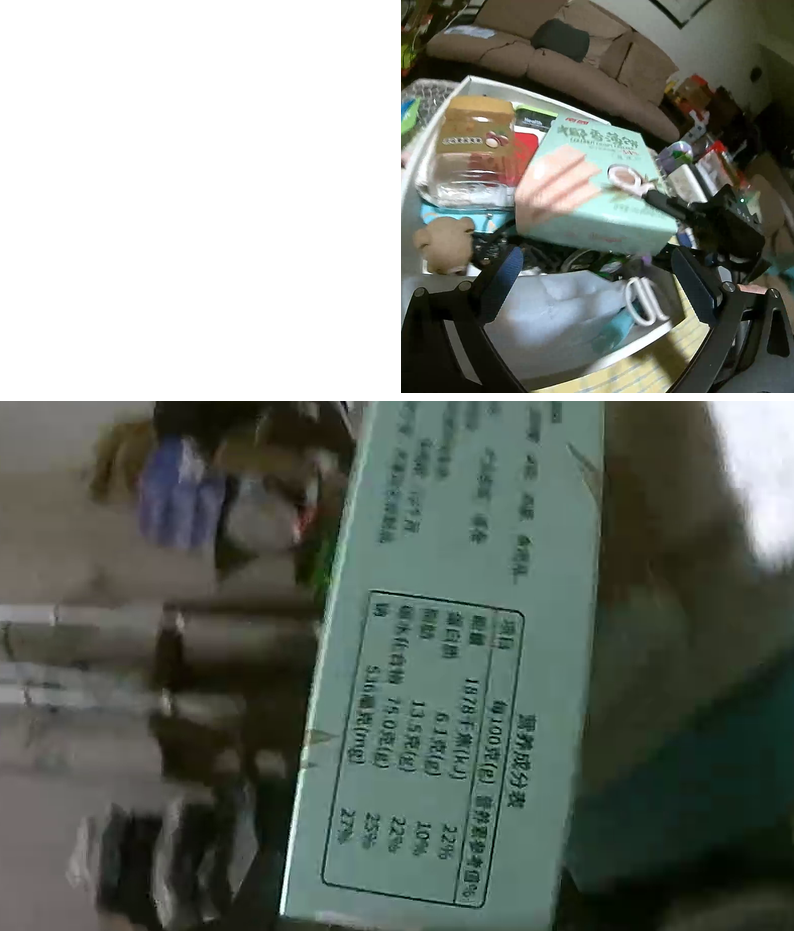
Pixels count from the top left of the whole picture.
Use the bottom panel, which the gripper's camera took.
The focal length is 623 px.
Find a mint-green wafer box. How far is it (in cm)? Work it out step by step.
Pixel: (450, 682)
Endpoints: (318, 643), (587, 689)
Span in pixels = √((587 − 318)² + (689 − 643)²) = 273 px
True span ≈ 4.6 cm
Distance from the camera = focal length × true span / span in pixels = 623 × 4.6 / 273 = 10.5 cm
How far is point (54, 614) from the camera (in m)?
1.309
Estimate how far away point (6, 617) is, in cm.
132.4
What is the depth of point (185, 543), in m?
1.936
